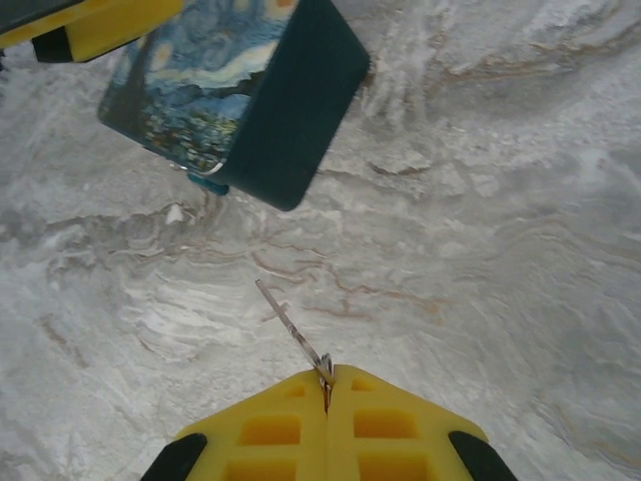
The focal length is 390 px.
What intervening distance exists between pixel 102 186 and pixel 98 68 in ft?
0.630

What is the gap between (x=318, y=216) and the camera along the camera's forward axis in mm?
257

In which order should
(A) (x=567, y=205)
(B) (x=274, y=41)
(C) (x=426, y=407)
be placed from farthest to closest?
(B) (x=274, y=41)
(A) (x=567, y=205)
(C) (x=426, y=407)

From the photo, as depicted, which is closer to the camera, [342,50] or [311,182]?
[342,50]

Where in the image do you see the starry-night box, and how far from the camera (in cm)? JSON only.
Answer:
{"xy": [220, 80], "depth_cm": 22.4}

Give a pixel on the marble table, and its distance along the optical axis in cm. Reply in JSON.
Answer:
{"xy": [481, 230], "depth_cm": 19.9}

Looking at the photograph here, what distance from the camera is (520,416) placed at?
0.170 m

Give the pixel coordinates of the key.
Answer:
[290, 326]

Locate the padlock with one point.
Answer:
(204, 181)

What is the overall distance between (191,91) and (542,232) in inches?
8.29

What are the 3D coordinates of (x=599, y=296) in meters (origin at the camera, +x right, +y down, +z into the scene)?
(0.118, 0.024, 0.165)

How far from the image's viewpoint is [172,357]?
300 mm

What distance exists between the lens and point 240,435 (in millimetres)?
67

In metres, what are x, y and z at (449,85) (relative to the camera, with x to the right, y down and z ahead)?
(0.074, -0.091, 0.229)

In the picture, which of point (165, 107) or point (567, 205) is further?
point (165, 107)

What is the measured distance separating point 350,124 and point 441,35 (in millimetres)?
77

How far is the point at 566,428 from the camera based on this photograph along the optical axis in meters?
0.160

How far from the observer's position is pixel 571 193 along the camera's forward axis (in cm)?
18.1

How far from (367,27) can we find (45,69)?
599mm

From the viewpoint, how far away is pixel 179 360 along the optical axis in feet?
0.970

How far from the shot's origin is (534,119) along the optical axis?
0.649 feet
